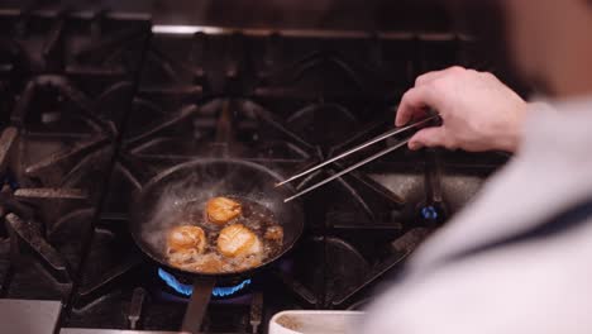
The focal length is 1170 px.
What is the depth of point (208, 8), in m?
1.773
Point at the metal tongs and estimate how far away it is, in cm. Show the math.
Pixel: (356, 149)
Edge pixels: (283, 200), (439, 117)
Size in pixels = √((439 − 283)² + (200 − 117)²) = 177 px
Physical size ≈ 21.5 cm
Distance from the camera = focal length × physical size ÷ size in pixels = 1170 × 21.5 ÷ 177 = 142.1 cm
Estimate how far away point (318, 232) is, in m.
1.466
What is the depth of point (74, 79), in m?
1.689
